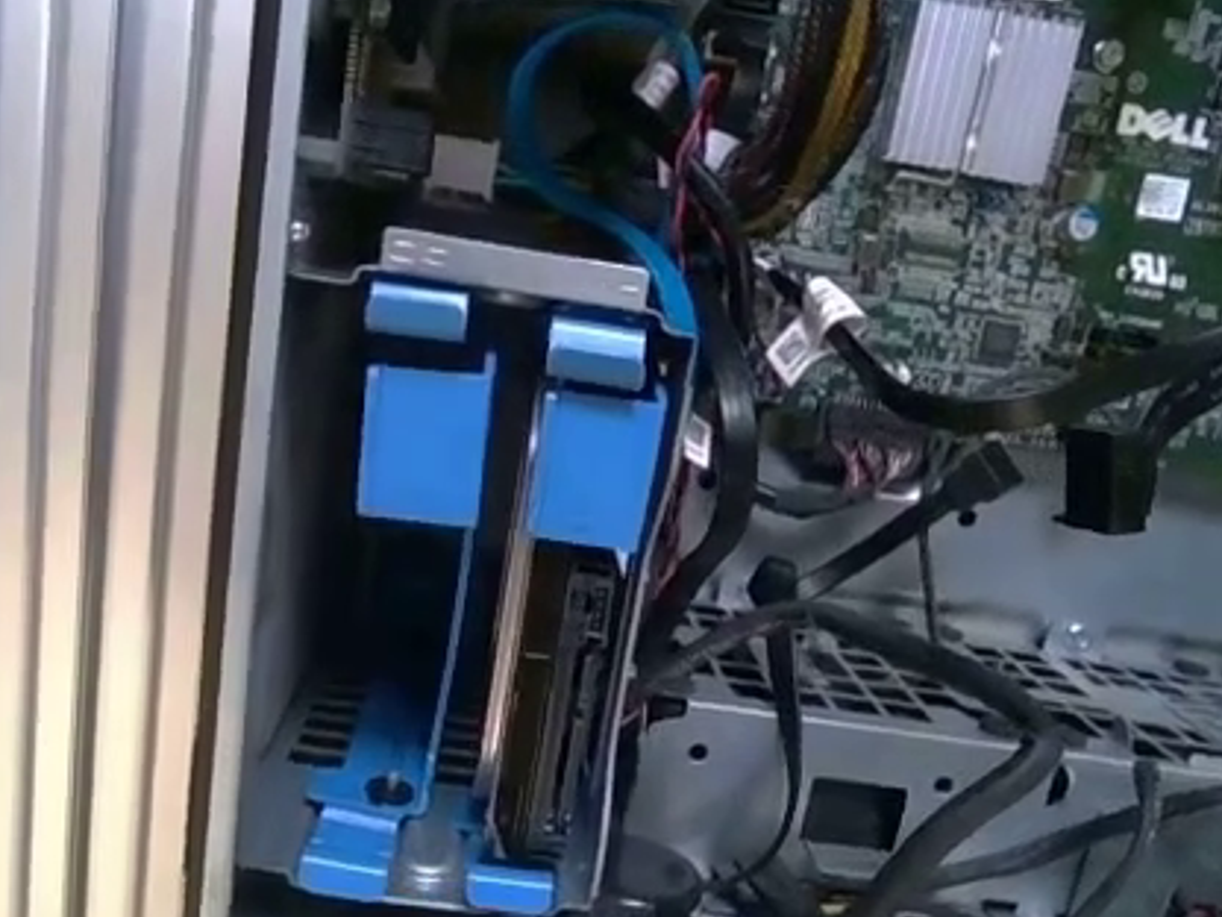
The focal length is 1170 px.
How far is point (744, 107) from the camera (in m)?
0.29
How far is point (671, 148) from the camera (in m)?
0.24
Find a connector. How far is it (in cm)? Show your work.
Position in the image: (1111, 471)
Edges: (1107, 533), (1111, 433)
Size in pixels = sqrt((1111 - 1107)^2 + (533 - 433)^2) = 100 px
Actual size: about 1.3 cm
Depth = focal length * actual size / size in pixels = 1170 * 1.3 / 100 = 15.2 cm
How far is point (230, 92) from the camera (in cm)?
32.5
